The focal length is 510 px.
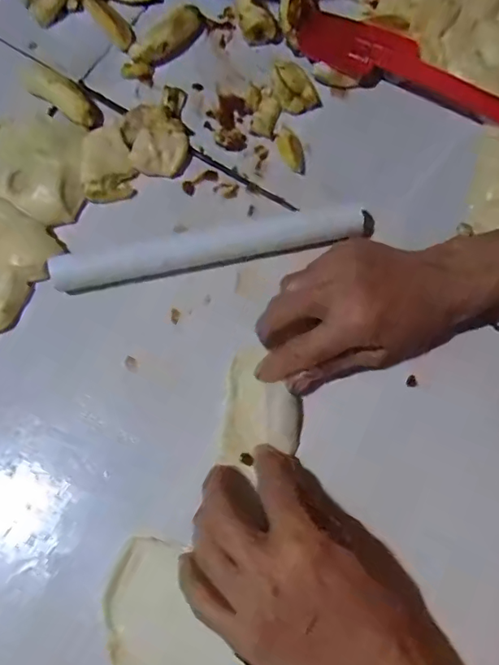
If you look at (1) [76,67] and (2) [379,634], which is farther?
(1) [76,67]

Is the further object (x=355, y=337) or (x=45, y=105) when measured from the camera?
(x=45, y=105)

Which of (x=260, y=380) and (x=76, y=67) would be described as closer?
(x=260, y=380)

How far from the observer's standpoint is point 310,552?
0.265 meters

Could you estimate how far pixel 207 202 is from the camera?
0.406 metres

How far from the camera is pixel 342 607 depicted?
26.4 cm

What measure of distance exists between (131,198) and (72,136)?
6.3 cm

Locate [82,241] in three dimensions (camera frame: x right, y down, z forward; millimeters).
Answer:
(-126, -68, 385)

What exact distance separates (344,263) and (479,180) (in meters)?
0.166

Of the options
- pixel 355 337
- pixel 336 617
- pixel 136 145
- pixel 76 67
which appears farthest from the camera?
pixel 76 67

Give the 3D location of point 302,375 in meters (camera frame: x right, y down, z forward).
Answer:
(0.035, 0.028, 0.338)

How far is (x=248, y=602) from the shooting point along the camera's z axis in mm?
268

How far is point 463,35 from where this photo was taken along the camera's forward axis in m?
0.440

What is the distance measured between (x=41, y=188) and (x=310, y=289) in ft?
0.711

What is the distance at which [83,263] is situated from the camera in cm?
37.5

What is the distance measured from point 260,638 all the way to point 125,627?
0.103m

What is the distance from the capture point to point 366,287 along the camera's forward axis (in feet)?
1.022

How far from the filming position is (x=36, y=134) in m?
0.399

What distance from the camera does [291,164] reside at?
418 millimetres

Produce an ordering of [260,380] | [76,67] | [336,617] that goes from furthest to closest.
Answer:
[76,67] > [260,380] > [336,617]

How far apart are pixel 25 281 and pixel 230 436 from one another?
0.188 metres

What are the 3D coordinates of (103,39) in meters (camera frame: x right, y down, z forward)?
(-0.130, -0.260, 0.453)

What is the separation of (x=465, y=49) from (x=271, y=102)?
0.575 feet
